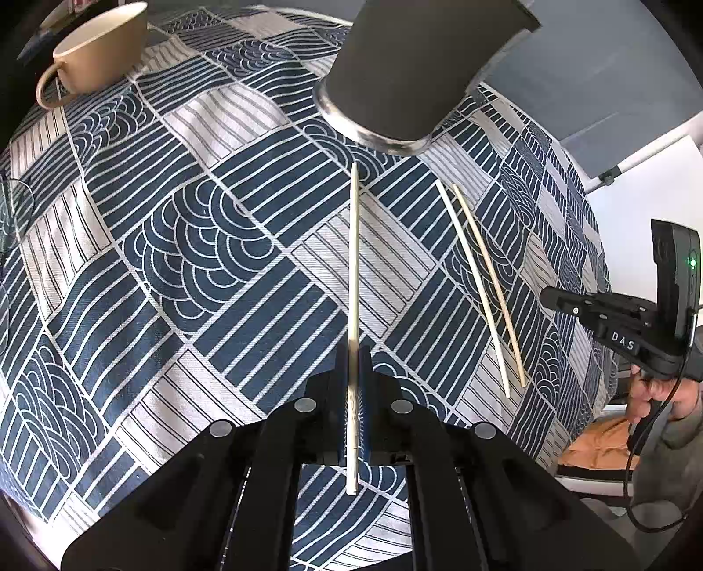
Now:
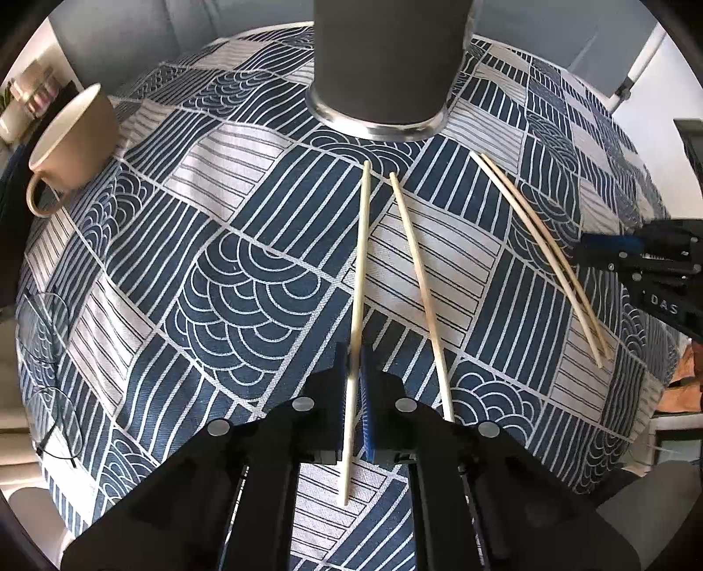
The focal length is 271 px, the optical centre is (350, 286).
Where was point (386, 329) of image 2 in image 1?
[320, 303]
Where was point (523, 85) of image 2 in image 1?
[509, 141]
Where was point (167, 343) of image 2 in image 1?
[121, 260]
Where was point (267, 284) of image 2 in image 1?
[228, 236]
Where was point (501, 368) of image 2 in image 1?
[415, 368]
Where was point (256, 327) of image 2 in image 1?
[208, 271]
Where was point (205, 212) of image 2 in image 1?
[193, 155]
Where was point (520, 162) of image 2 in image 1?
[479, 202]
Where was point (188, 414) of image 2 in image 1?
[121, 332]
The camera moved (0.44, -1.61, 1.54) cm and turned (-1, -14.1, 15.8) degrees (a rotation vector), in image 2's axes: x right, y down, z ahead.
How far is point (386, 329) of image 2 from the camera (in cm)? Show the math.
Same point in image 1: (320, 303)
Lens distortion: small
With the camera's turn undone = (320, 303) rotated by (1, 14.1, -15.8) degrees = (391, 297)
Parallax in y = 297 - 329 = -32 px
Pixels from centre = 297 - 286 = 11 px
Depth = (focal length * move down - pixels from centre * move ahead) / parallax = (271 * (-1.61) - 11 * 1.54) / (-32) = (-436.31 - 16.94) / (-32) = -453.25 / (-32) = 14.2 cm
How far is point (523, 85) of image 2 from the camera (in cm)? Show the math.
Same point in image 1: (509, 141)
Lens distortion: too large to triangulate
Depth: about 23.3 cm
